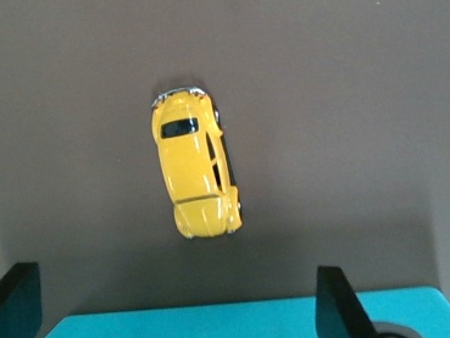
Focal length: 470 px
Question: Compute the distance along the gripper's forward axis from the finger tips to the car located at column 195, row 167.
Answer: 151 millimeters along the approach axis.

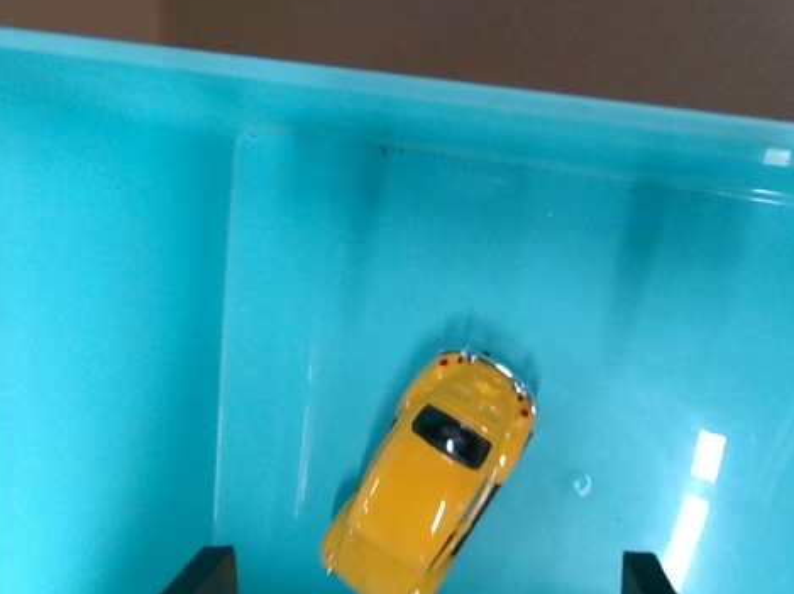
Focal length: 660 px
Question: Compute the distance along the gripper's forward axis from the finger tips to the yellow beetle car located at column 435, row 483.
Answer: 52 millimeters along the approach axis.

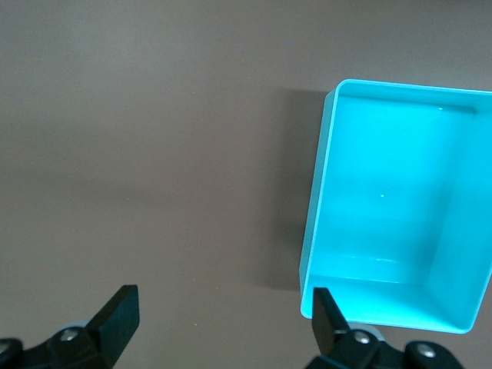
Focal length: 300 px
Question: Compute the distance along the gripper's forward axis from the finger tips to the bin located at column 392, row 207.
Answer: 305 millimeters along the approach axis.

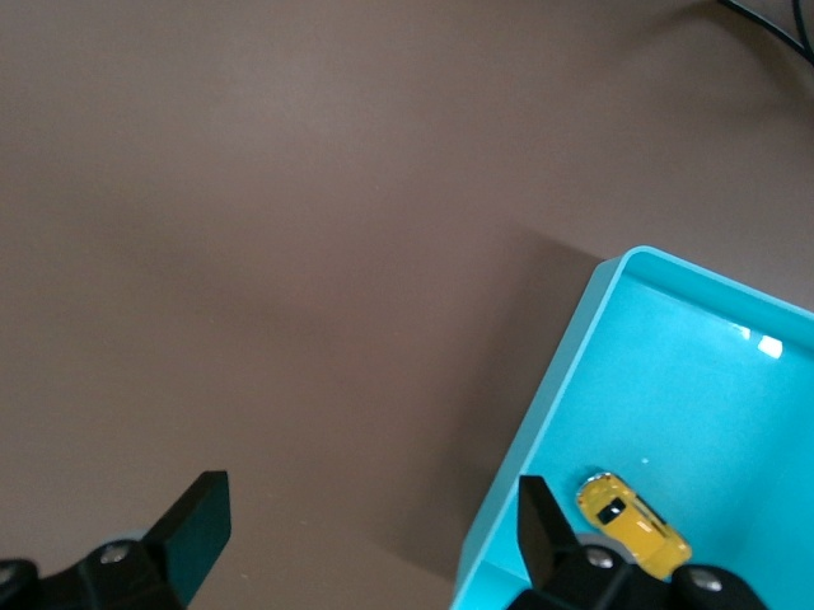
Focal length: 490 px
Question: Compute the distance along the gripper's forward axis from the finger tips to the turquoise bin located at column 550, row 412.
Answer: 166 millimeters along the approach axis.

